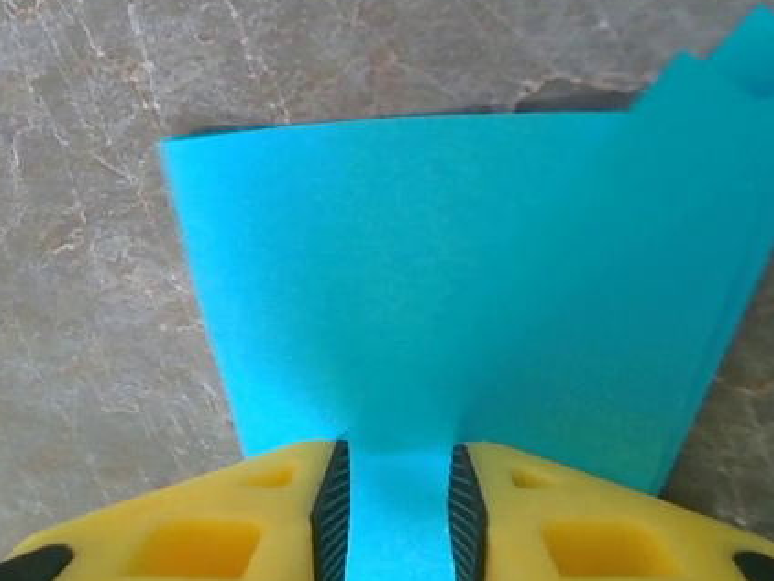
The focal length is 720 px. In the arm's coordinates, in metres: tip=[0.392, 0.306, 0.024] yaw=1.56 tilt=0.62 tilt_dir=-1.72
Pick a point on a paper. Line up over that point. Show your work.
Paper: pixel (530, 281)
Spot straight below the gripper: (415, 460)
Error right in the image ≈ 0.015 m
Error up in the image ≈ 0.031 m
Image right, in the arm's axes = (cos(yaw), sin(yaw)) = (cos(1.56), sin(1.56)) = (0.011, 1.000)
Image up, in the arm's axes = (-sin(yaw), cos(yaw)) = (-1.000, 0.011)
Move = error right * image right + error up * image up = 0.015 * (0.011, 1.000) + 0.031 * (-1.000, 0.011) = (-0.031, 0.015) m
New position = tip + move = (0.392, 0.306) + (-0.031, 0.015) = (0.361, 0.321) m
Distance to move = sqrt((-0.031)^2 + 0.015^2) = 0.034 m
Lined up before moving (within 0.02 m)? 0.034 >= 0.02, so no
